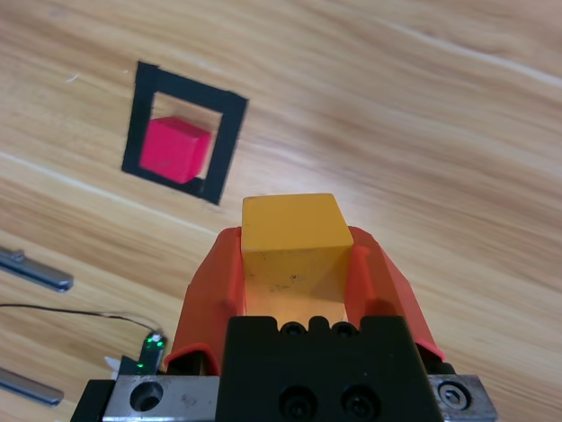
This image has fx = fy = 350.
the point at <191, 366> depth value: 9 cm
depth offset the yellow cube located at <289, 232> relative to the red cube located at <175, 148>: -15 cm
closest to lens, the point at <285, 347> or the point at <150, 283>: The point at <285, 347>
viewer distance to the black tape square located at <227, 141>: 31 cm
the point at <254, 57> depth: 29 cm
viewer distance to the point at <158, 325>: 39 cm
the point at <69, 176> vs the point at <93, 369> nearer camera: The point at <69, 176>
